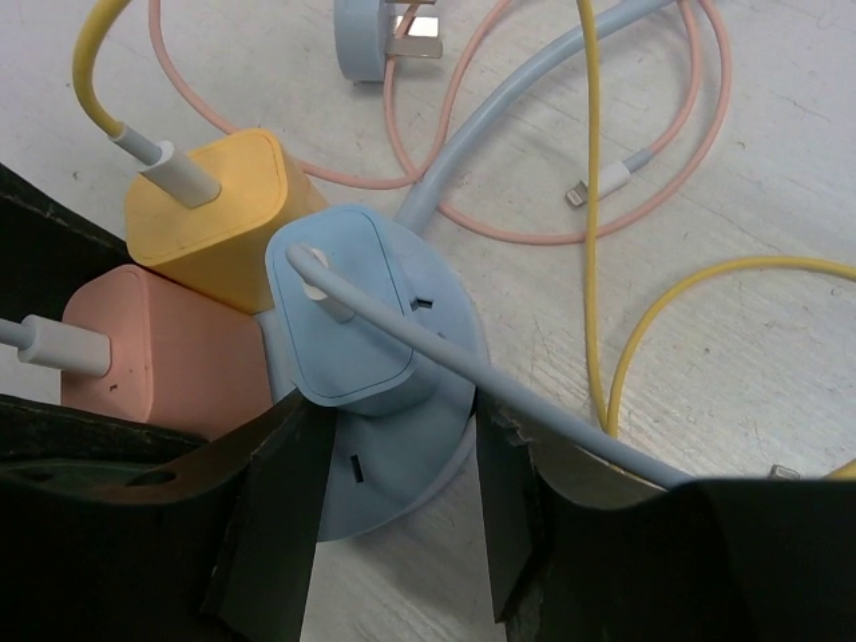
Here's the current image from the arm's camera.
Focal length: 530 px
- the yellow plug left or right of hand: Left
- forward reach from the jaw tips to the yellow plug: 0.7 centimetres
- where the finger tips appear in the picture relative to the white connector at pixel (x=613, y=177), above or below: Below
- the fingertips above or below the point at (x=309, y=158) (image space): Below
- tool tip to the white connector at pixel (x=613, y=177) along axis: 5.9 centimetres
